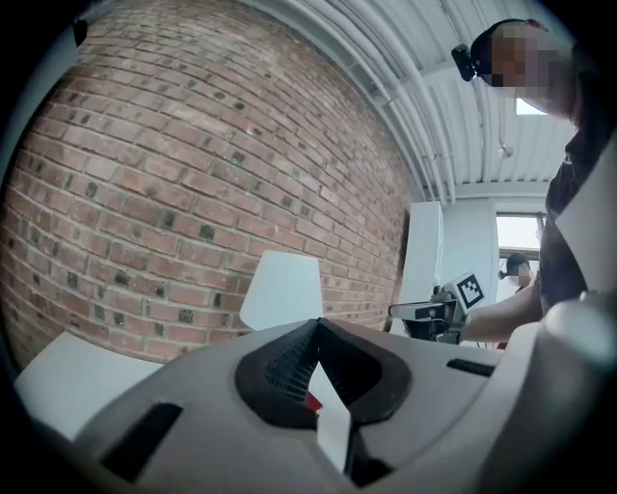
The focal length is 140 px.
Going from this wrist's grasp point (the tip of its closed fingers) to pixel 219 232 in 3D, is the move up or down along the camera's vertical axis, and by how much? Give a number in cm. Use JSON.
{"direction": "up", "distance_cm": 9.6}

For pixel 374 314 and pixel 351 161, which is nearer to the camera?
pixel 351 161

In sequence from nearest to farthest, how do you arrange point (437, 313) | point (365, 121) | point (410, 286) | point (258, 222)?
point (437, 313) < point (258, 222) < point (365, 121) < point (410, 286)

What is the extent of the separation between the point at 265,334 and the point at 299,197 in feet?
1.58

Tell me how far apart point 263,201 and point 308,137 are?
1.118 ft

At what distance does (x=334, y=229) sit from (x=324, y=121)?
51.9 centimetres

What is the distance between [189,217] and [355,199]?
27.22 inches

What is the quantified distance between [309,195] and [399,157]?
127.5 centimetres

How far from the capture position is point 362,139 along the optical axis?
0.75 metres

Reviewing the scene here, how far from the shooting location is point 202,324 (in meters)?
0.32

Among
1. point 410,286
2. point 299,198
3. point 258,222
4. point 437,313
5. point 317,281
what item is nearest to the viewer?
point 437,313

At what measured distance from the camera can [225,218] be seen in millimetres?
358

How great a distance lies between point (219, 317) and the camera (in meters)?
0.35

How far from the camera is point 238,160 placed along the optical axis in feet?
1.19

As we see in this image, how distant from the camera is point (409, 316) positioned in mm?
226

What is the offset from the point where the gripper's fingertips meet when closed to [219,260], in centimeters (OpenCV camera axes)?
(-25.8, -1.8, 24.6)

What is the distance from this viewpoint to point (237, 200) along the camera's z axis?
37.6cm

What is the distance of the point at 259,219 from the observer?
421 millimetres

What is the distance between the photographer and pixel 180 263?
293 millimetres

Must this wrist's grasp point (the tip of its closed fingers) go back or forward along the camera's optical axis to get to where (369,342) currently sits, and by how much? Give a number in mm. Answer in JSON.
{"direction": "back", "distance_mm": 39}

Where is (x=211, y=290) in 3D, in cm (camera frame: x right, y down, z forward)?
(-27.2, 11.7, 34.3)

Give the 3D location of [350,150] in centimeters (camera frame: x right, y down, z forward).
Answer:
(20.5, -52.0, 67.7)

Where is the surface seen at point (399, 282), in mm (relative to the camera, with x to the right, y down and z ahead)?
(813, 318, 1216)

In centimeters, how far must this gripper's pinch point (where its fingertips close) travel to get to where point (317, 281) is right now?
24.3

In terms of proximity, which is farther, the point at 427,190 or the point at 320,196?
the point at 427,190

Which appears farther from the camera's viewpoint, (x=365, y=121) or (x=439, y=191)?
(x=439, y=191)

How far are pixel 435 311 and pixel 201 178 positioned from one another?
0.60 metres
